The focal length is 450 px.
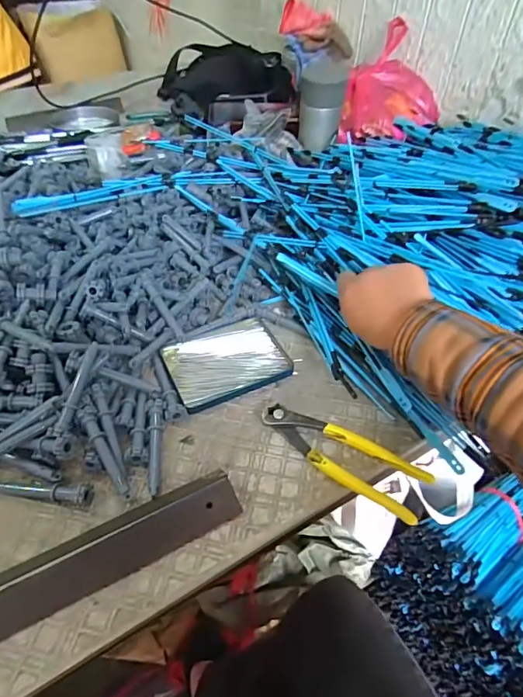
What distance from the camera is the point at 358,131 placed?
0.768m

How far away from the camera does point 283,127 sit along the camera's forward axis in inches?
29.13

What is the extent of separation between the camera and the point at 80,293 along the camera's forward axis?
491 millimetres

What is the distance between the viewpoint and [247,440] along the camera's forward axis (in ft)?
1.434

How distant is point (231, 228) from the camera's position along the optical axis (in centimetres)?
58.6

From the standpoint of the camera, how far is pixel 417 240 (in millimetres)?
513

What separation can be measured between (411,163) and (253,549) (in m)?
0.514

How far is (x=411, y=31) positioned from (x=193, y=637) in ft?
4.028

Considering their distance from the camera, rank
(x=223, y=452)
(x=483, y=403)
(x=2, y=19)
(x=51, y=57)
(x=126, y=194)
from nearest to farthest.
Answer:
(x=483, y=403)
(x=223, y=452)
(x=126, y=194)
(x=2, y=19)
(x=51, y=57)

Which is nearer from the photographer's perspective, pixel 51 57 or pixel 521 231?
pixel 521 231

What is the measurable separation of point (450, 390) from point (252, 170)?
0.478 metres

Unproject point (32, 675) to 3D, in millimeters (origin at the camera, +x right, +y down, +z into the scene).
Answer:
(-160, 229, 312)

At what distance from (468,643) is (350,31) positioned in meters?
1.128

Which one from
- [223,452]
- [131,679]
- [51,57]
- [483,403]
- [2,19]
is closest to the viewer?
[483,403]

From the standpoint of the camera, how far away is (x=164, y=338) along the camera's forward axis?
517mm

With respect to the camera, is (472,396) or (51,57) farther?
(51,57)

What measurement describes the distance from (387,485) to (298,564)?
0.293 metres

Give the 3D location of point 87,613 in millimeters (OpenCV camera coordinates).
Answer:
(-131, 200, 336)

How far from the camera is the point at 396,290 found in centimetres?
40.7

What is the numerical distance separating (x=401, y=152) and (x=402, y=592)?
2.593ft

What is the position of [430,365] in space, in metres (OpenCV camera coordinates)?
(0.132, 0.013, 0.349)

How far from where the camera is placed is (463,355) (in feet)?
1.083

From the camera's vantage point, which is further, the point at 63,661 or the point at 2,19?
the point at 2,19
